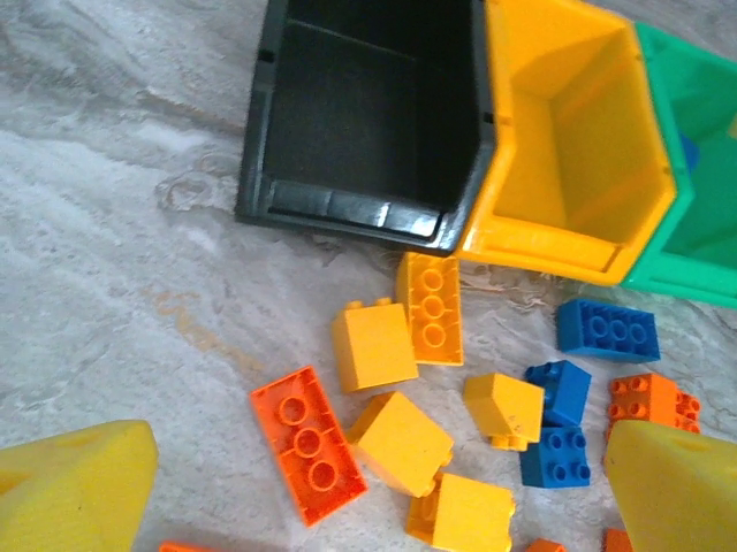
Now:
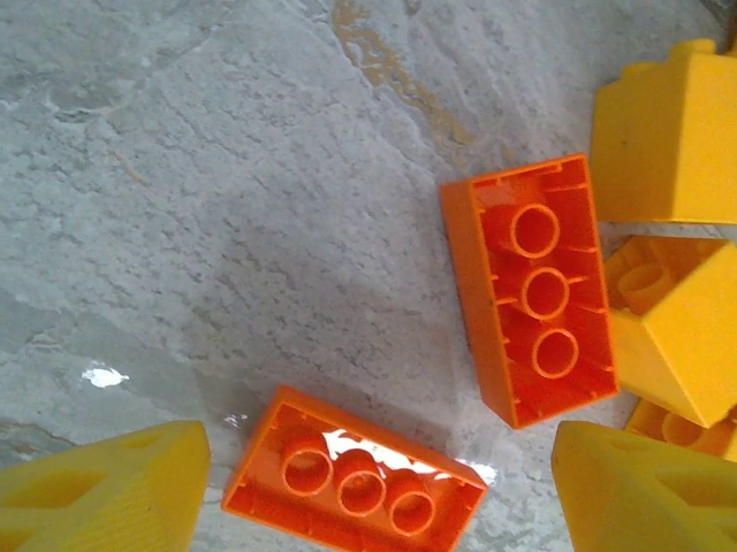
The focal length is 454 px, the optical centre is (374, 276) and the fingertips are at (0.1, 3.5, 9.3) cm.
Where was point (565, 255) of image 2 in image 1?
[321, 418]
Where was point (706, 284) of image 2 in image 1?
[388, 415]
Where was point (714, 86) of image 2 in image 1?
[361, 322]
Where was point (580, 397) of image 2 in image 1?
[344, 498]
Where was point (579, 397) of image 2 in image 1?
[344, 498]
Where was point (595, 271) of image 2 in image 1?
[334, 423]
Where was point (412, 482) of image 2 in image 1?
out of view
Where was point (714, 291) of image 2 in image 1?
[394, 418]
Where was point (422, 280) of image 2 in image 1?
[248, 452]
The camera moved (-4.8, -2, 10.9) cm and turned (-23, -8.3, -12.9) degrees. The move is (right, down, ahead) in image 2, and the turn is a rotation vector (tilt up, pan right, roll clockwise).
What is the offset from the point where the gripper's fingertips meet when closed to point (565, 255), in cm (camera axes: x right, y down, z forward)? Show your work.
Match in image 1: (321, 418)
Lens distortion: small
Corrected for the turn = (321, 418) rotated by (23, 8.3, 12.9) degrees = (379, 225)
Disparity in x = 379 - 565 = -186 px
Pixels from centre = 379 - 374 = 5 px
Depth = (focal length × move right - pixels from centre × move ahead) / disparity = (454 × (-4.8) - 5 × 10.9) / (-186) = (-2179.2 - 54.5) / (-186) = -2233.7 / (-186) = 12.0 cm
Right of the camera = (x - centre x) × depth / focal length = (565 - 374) × 12.0 / 454 = 5.0 cm
Down from the camera = (y - centre y) × depth / focal length = (255 - 276) × 12.0 / 454 = -0.6 cm
From the fingertips = (right, down, depth) - fingertips = (5.0, -0.6, 12.0) - (0.1, 3.5, 9.3) = (4.9, -4.1, 2.7) cm
Between the fingers? no
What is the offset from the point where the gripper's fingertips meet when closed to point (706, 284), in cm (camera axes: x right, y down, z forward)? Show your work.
Match in image 1: (388, 415)
Lens distortion: small
Corrected for the turn = (388, 415) rotated by (23, 8.3, 12.9) degrees = (443, 237)
Disparity in x = 443 - 706 = -263 px
Pixels from centre = 443 - 374 = 69 px
Depth = (focal length × move right - pixels from centre × move ahead) / disparity = (454 × (-4.8) - 69 × 10.9) / (-263) = (-2179.2 - 752.1) / (-263) = -2931.3 / (-263) = 11.1 cm
Right of the camera ≈ 8.3 cm
Down from the camera ≈ 0.2 cm
From the fingertips = (right, down, depth) - fingertips = (8.3, 0.2, 11.1) - (0.1, 3.5, 9.3) = (8.2, -3.3, 1.8) cm
Between the fingers? no
